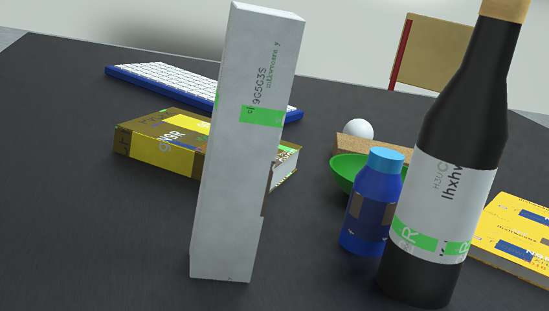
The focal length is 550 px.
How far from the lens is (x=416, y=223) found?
0.400m

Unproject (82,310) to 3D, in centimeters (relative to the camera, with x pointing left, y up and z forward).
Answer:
(11.7, -9.4, 33.5)

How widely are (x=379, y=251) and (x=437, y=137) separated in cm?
13.7

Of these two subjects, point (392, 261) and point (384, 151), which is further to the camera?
point (384, 151)

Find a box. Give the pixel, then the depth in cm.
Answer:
(243, 139), 35.9 cm

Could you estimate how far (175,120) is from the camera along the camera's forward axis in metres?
0.633

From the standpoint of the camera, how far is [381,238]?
1.545 feet

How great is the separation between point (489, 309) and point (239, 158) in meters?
0.236

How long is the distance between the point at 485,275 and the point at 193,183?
0.286m

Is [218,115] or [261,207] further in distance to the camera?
[261,207]

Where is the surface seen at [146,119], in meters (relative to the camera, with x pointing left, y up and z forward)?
(0.143, 0.040, 0.614)

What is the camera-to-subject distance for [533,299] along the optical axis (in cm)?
46.3

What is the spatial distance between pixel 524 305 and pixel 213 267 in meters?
0.259

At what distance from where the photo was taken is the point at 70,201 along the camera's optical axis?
0.462 meters

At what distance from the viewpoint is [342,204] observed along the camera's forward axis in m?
0.574

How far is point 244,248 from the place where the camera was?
0.388 metres

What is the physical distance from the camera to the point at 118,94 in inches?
31.21

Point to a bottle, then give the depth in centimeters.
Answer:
(373, 203), 45.8 centimeters

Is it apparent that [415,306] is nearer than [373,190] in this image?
Yes
